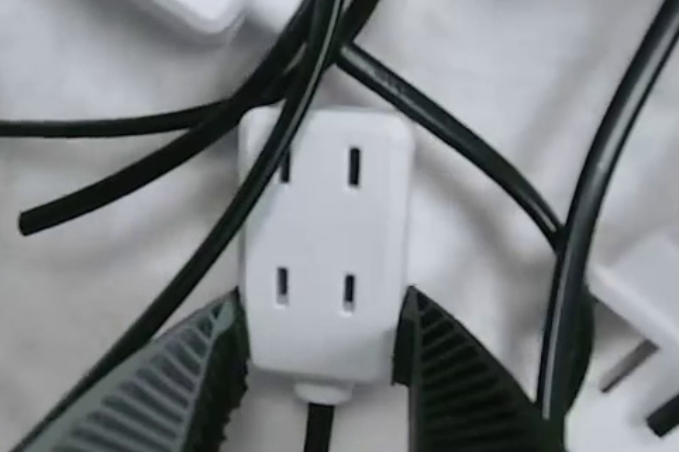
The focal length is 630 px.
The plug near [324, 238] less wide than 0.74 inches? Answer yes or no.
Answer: No
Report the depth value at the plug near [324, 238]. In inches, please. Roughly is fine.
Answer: About 5 inches from the camera.
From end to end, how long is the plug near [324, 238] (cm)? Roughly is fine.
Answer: Estimated 6 centimetres.
